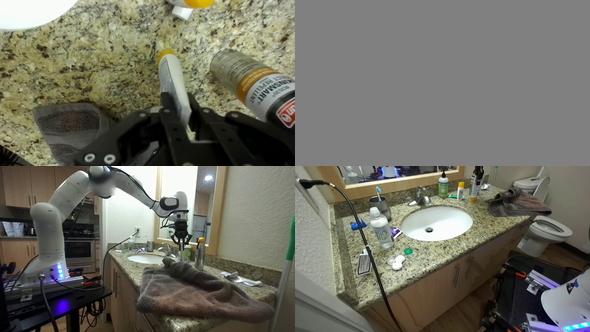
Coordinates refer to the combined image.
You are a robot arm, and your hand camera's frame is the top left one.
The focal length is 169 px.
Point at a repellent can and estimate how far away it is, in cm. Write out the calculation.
Pixel: (253, 85)
Edge pixels: (247, 107), (267, 67)
Size in pixels = sqrt((267 - 247)**2 + (107 - 67)**2) = 45 px
Actual size ~ 5.2 cm
Distance = focal length * actual size / size in pixels = 169 * 5.2 / 45 = 19.5 cm
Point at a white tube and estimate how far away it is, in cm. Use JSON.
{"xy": [176, 76], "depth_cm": 16.4}
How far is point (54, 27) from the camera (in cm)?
22.1
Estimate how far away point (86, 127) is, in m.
0.29
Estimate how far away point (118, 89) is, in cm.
27.2
